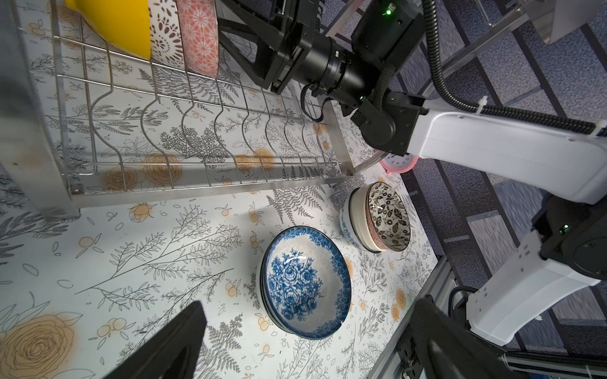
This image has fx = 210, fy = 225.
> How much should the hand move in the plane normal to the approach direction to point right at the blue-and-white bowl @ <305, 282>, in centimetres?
It's 0.1 cm left and 15.3 cm down in the gripper's frame.
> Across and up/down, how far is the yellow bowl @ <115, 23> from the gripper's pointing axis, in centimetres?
The alignment correction needed for the yellow bowl @ <115, 23> in the gripper's own frame is 17.6 cm left and 12.7 cm up.
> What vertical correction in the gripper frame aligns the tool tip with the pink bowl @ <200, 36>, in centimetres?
For the arm to point straight at the pink bowl @ <200, 36>, its up/down shift in the end effector's frame is 12.2 cm up.
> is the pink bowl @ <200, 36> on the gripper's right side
No.
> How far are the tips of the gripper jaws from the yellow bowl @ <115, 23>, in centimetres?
28.0 cm.
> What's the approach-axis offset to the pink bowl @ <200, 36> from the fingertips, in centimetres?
21.2 cm forward.
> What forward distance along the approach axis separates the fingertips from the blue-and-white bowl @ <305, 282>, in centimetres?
Roughly 14.5 cm ahead of the tips.
